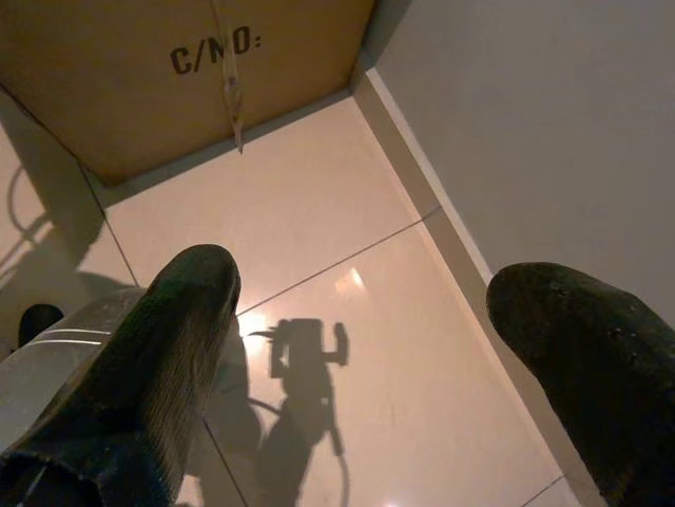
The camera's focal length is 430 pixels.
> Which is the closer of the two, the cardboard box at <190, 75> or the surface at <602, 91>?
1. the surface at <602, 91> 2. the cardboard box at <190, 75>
1
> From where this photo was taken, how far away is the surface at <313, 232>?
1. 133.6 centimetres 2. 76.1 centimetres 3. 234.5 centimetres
2
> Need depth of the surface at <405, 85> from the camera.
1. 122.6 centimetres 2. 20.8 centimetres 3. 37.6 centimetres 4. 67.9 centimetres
4
